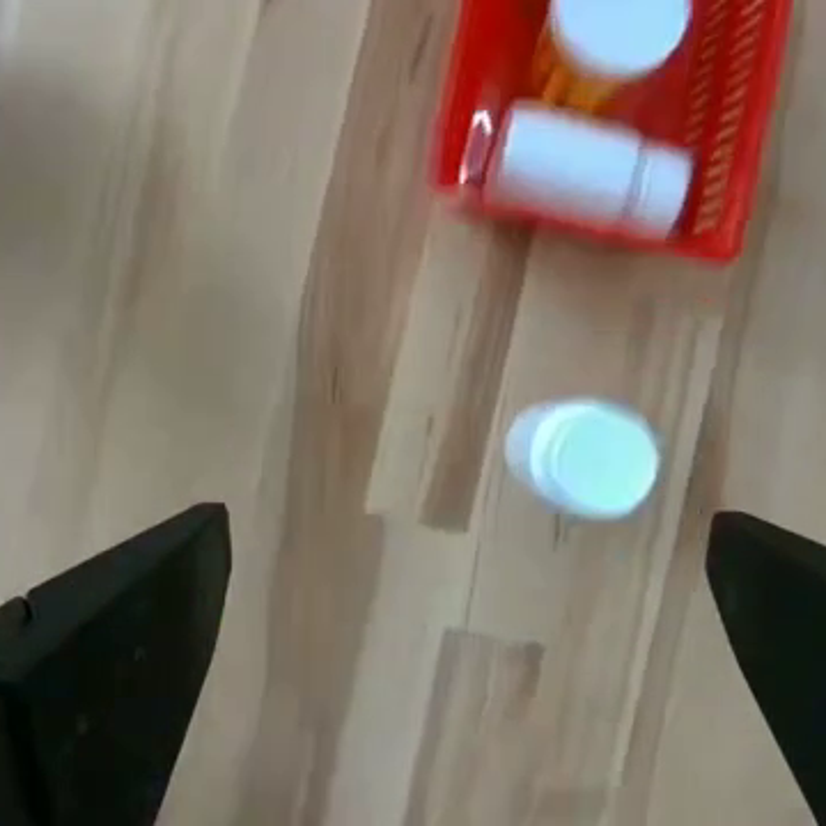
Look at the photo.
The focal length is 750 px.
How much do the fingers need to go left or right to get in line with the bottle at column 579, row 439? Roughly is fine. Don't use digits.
Right four centimetres.
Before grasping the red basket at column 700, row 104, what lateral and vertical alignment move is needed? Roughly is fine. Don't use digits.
Right ten centimetres, then up seven centimetres.
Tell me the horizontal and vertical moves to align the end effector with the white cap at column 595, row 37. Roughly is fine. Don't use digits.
Right five centimetres, then up nine centimetres.
